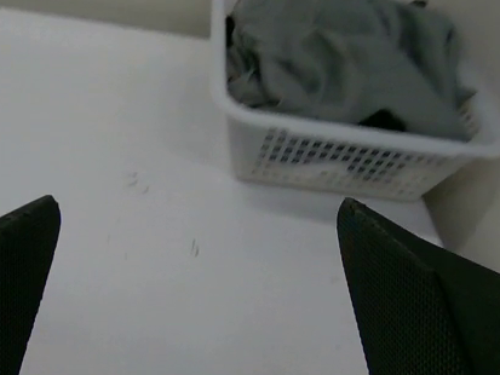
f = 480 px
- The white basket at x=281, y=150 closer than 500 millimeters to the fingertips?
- Yes.
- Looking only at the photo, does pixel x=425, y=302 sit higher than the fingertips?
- No.
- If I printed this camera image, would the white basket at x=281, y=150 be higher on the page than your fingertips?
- Yes.
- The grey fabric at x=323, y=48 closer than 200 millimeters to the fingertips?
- No.
